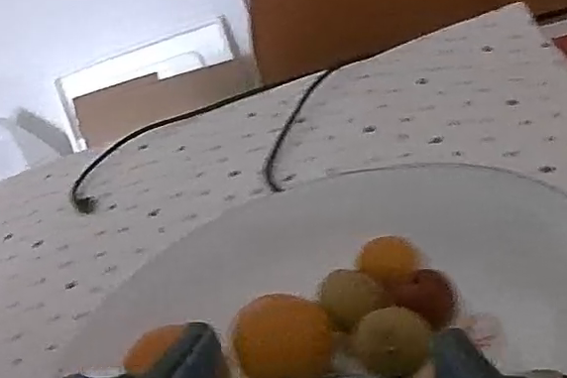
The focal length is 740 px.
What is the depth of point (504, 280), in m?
0.27
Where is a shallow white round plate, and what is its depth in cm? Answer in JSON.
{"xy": [528, 259], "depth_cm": 26.5}
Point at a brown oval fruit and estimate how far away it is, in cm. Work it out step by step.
Location: (391, 339)
Edges: (379, 374), (405, 308)
Apparent size = sqrt((405 - 379)**2 + (374 - 308)**2) = 71 px
Actual size ~ 2.4 cm
Distance = focal length * actual size / apparent size = 740 * 2.4 / 71 = 25.0 cm
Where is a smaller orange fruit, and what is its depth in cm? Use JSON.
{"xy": [391, 259], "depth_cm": 29.2}
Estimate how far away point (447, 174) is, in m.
0.31
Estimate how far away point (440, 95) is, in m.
0.47
